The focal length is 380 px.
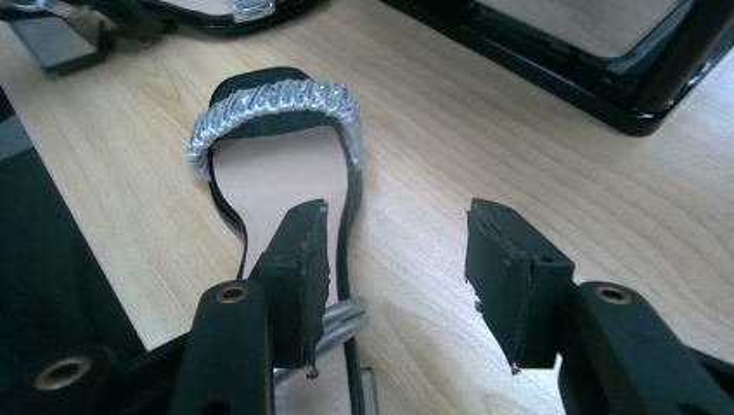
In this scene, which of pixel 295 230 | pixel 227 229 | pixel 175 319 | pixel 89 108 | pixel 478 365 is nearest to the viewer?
pixel 295 230

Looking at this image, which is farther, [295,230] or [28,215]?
[28,215]

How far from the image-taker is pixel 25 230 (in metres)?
0.259

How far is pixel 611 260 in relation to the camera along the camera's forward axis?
0.176 metres

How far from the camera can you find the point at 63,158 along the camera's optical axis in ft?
0.863

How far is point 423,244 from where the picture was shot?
19.4 centimetres

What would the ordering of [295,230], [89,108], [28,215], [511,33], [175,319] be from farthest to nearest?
[89,108]
[28,215]
[511,33]
[175,319]
[295,230]

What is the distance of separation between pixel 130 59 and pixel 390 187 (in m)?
0.252

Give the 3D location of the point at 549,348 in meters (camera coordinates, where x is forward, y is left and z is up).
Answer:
(0.076, -0.037, -0.029)

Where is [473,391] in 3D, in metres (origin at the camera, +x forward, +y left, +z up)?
(0.159, -0.046, -0.079)

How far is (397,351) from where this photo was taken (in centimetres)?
17.1

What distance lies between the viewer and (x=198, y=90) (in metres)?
0.275

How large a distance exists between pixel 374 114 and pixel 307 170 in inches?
2.48

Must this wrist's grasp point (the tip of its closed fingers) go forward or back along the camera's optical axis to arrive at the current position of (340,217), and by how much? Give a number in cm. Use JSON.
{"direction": "forward", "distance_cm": 6.5}

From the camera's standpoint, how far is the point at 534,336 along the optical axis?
0.075 m

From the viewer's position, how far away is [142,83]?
289 millimetres

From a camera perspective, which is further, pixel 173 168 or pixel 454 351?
pixel 173 168

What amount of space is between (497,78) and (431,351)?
0.171 meters

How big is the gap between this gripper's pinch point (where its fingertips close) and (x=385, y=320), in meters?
0.081

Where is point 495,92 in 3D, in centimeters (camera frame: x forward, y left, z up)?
(23.4, -8.1, 7.1)

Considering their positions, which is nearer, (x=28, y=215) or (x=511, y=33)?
(x=511, y=33)

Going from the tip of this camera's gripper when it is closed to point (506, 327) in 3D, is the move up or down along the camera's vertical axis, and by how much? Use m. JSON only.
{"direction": "down", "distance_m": 0.019}

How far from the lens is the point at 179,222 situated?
22.2cm

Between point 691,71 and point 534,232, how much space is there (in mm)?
161

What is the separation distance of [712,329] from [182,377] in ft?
0.666

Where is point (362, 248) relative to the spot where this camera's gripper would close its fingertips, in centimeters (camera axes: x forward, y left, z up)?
(8.5, 1.1, -1.5)

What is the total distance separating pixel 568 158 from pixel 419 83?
102mm
